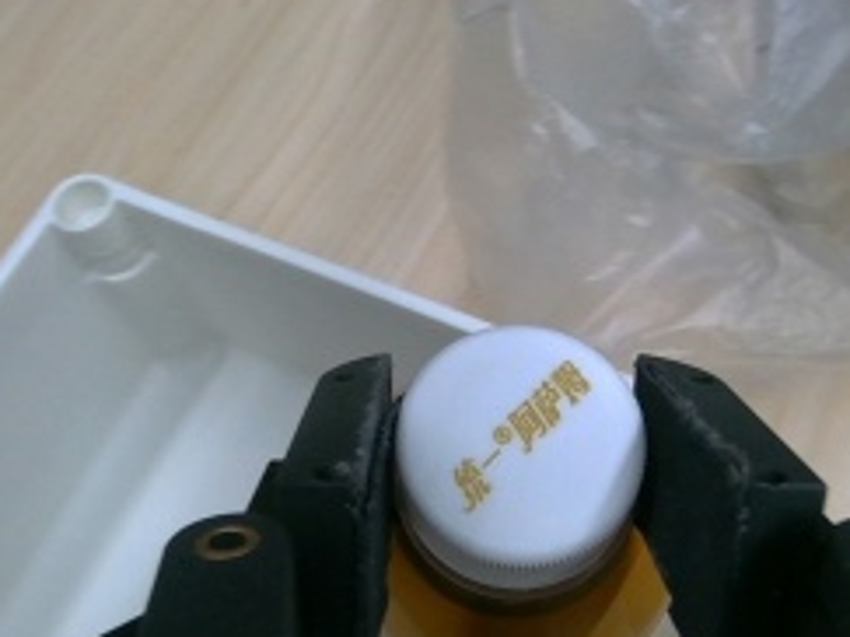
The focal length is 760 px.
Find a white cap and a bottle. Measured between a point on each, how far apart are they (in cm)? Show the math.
White cap: pixel (522, 421), depth ~ 9.2 cm
Bottle: pixel (526, 586), depth ~ 9.3 cm
Gap across the image ~ 2.0 cm
Depth gap = 9.3 - 9.2 = 0.1 cm
Total distance = sqrt(gap across the image**2 + depth gap**2) = sqrt(2.0**2 + 0.1**2) = 2.0 cm
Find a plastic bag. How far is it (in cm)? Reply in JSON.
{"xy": [739, 187], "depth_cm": 25.4}
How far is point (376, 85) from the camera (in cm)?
32.3
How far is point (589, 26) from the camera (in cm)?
19.8
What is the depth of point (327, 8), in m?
0.340
